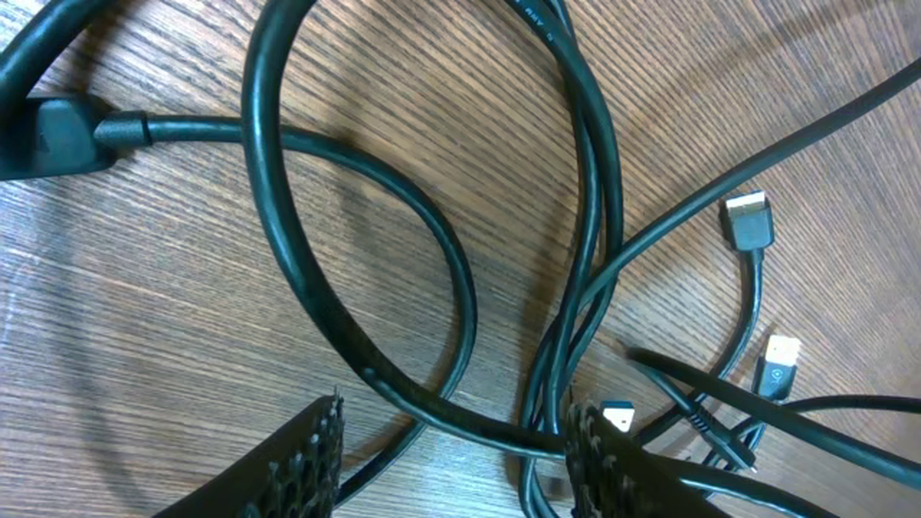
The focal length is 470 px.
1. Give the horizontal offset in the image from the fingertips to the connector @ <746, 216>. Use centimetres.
For the connector @ <746, 216>: 10.5 centimetres right.
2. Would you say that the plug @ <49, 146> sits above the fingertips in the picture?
Yes.
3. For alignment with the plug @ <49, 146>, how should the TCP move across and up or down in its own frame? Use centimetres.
It's 7.8 centimetres left and 5.3 centimetres up in the gripper's frame.
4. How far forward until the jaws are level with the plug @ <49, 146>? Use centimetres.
Looks like 1.8 centimetres.
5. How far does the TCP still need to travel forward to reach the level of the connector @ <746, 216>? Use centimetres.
9.0 centimetres from the fingertips.
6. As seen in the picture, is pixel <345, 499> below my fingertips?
Yes.
